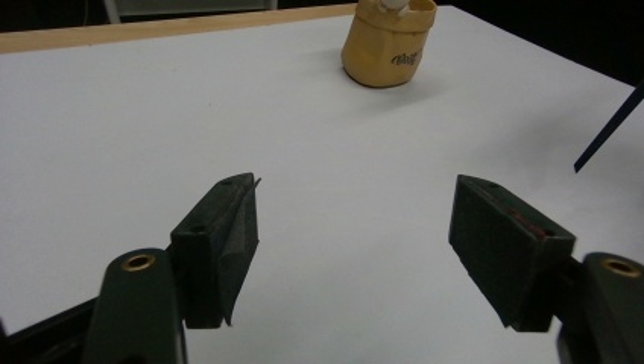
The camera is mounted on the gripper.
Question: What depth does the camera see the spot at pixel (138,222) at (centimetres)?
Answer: The spot at pixel (138,222) sits about 19.3 centimetres away.

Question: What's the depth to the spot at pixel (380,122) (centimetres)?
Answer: About 30.7 centimetres.

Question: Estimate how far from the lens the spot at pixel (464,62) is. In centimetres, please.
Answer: I'd estimate 43.6 centimetres.

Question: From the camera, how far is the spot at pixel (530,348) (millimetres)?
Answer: Around 175 millimetres.

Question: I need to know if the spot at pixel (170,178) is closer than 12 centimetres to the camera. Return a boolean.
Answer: False

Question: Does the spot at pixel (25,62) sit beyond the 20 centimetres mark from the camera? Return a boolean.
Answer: True

